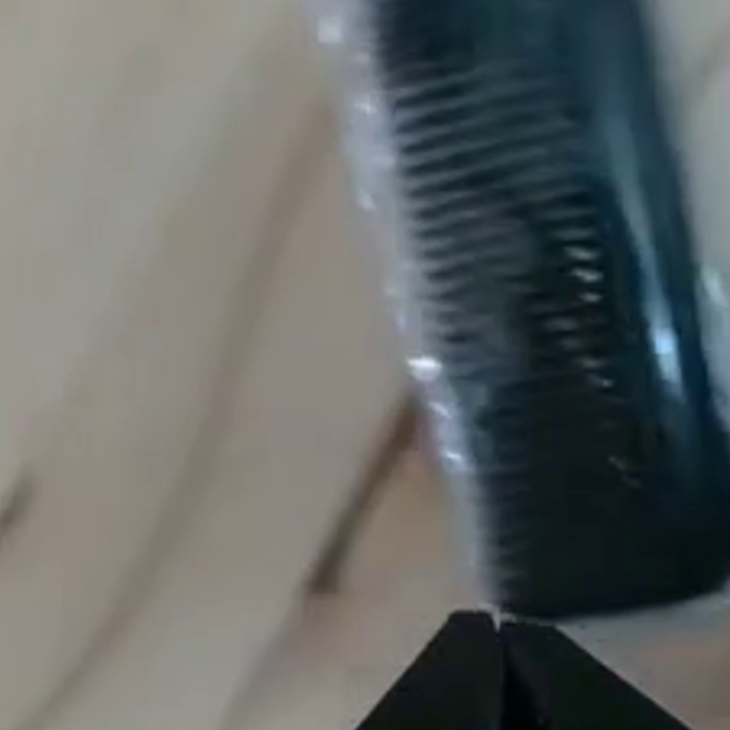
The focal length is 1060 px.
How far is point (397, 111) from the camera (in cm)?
11.2
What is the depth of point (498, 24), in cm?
10.9
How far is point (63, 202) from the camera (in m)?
0.12
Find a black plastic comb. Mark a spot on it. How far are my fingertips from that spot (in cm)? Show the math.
Where the fingertips would meet: pixel (498, 654), depth: about 10.9 cm
Black plastic comb: pixel (514, 53), depth: about 10.9 cm
Forward = object depth - fingertip depth = 10.9 - 10.9 = 0.0 cm
Right of the fingertips: about 0.2 cm
Down from the fingertips: about -6.2 cm
Total distance = sqrt(forward^2 + right^2 + down^2) = sqrt(0.0^2 + 0.2^2 + (-6.2)^2) = 6.2 cm
